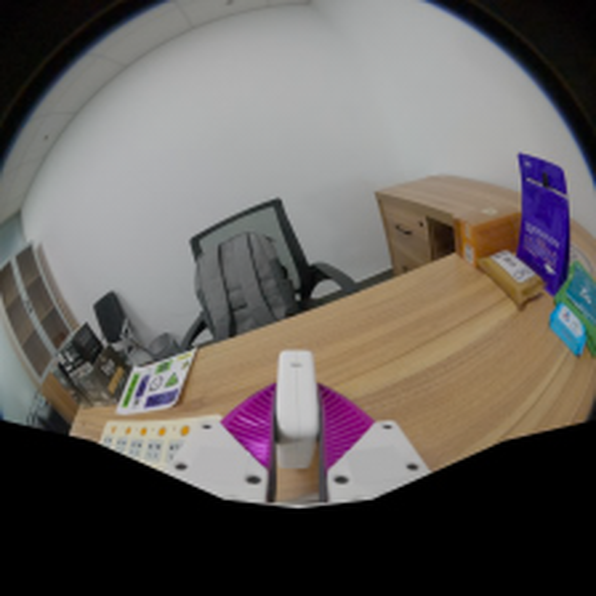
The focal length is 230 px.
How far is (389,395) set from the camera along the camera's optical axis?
0.656ft

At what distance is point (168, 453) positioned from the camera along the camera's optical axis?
17.7 centimetres

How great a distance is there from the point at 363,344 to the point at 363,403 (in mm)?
82

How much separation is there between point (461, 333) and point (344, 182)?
130.3 centimetres

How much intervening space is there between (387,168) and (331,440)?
5.165 feet

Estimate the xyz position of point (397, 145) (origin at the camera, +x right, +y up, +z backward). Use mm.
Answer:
(651, 997, -1177)

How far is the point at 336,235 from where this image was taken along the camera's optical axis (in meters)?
1.44

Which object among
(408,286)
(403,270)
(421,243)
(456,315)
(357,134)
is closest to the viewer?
(456,315)

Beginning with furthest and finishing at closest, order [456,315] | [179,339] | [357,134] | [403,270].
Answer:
[179,339] > [357,134] > [403,270] > [456,315]

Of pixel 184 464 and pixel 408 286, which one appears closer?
pixel 184 464

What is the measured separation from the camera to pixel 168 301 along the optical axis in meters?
1.49

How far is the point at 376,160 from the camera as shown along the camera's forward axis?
48.50 inches

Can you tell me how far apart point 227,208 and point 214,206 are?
3.34 inches

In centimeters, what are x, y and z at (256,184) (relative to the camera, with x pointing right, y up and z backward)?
(-24.3, 65.4, -123.4)

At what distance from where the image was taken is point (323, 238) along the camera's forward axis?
143.6cm

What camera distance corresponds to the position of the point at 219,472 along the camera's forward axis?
0.06 meters

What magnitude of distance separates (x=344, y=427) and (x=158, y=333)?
6.205 ft

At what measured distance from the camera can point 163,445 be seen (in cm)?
18.8

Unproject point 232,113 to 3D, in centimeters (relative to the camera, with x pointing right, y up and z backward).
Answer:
(-38.4, 107.6, -99.3)

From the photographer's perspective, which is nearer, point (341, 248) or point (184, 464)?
point (184, 464)

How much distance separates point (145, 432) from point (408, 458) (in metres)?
0.30

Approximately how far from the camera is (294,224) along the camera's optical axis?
1.37 metres

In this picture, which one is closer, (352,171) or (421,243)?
(421,243)
